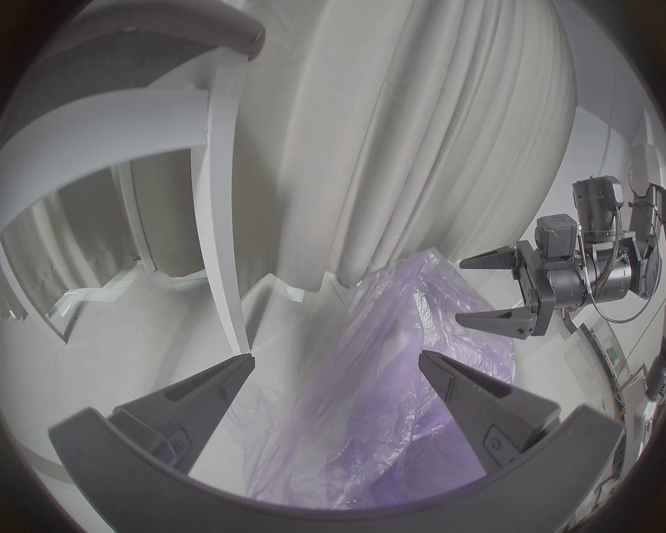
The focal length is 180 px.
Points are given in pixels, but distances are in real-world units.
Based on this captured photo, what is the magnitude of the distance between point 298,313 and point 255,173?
322mm

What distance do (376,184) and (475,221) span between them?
688 millimetres

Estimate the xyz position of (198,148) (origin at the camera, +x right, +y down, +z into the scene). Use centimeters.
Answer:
(-9.1, -8.1, 8.9)

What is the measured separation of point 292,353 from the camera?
351mm

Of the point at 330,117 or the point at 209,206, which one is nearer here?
the point at 209,206

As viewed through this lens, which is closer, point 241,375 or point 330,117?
point 241,375

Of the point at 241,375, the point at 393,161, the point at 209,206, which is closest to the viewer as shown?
the point at 241,375

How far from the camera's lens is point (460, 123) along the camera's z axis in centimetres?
27.0

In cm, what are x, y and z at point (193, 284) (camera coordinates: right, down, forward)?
(-36.3, 4.5, 39.6)

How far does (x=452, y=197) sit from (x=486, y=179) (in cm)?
18.0

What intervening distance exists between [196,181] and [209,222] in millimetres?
37

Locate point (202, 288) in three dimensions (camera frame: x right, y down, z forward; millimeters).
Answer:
(-335, 54, 398)

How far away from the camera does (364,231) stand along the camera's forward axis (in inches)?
16.48

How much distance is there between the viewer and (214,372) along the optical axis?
0.214ft

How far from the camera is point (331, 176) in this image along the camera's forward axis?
0.295 metres

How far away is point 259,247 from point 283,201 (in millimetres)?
114

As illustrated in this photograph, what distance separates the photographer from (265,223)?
0.362m

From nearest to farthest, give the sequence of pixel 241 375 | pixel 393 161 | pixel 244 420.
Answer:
pixel 241 375, pixel 244 420, pixel 393 161

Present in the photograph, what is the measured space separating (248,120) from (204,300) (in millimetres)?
389

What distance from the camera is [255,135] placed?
0.217 m

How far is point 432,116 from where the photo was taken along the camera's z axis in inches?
10.11

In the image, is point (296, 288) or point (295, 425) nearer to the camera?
point (295, 425)

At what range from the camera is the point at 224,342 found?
1.054 ft
